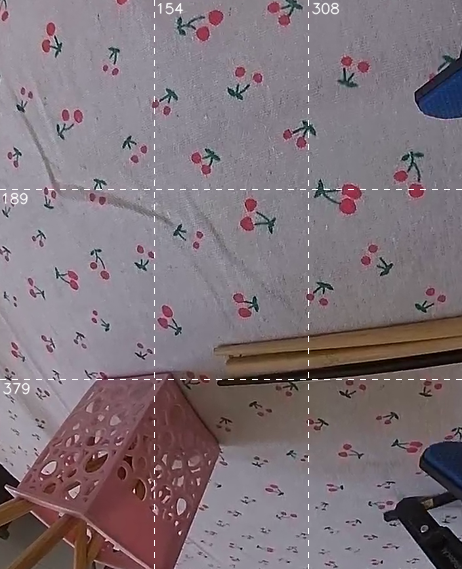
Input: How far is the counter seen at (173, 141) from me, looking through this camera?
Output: Maybe 157 mm.
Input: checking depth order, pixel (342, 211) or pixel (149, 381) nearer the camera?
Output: Pixel (342, 211).
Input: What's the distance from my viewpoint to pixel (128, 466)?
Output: I'd say 179 mm.
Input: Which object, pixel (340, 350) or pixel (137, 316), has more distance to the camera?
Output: pixel (137, 316)
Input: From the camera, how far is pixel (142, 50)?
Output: Close to 141 mm.
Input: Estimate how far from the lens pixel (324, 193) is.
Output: That's 148 mm.
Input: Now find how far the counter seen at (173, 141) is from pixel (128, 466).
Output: Somewhere around 149 mm.
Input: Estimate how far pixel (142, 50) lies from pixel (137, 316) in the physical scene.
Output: My estimate is 130 mm.
